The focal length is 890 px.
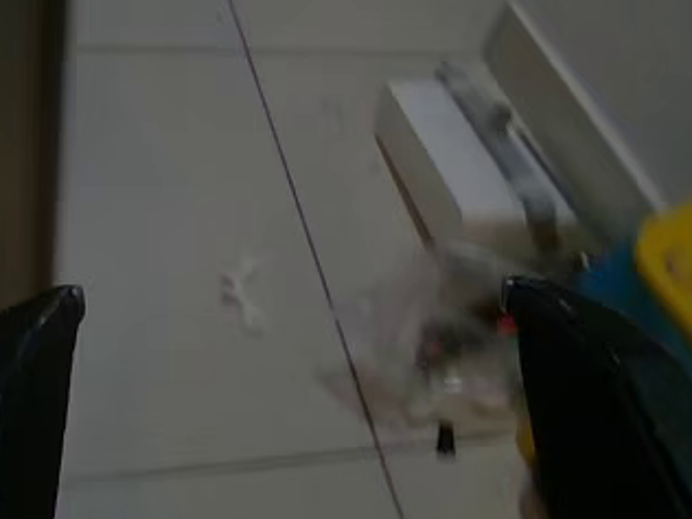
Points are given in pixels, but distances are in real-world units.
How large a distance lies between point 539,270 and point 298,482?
37.9 cm

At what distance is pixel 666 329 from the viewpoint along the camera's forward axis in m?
0.712

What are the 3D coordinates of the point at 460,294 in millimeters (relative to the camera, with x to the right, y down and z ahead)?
(121, 35, 999)

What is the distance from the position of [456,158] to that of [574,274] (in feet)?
0.607

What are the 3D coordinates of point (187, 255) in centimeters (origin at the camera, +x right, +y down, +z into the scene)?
(-17.6, -0.5, 97.7)

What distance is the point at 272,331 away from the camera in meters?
0.947

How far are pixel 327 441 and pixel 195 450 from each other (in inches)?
5.07

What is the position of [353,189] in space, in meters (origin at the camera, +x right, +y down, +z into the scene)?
(0.008, -0.089, 1.117)

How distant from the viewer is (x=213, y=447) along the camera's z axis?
849 millimetres

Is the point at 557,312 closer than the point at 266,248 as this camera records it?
Yes

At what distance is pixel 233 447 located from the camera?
0.854m

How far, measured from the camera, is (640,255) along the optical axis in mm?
724

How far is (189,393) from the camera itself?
87.5cm

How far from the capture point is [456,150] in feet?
3.481

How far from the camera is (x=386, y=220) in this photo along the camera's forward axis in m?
1.097

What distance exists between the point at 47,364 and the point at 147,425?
0.776 m

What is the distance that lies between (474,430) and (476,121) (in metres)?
0.372

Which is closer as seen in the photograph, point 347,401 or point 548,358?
point 548,358

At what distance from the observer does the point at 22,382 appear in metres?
0.086

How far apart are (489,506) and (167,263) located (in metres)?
0.402
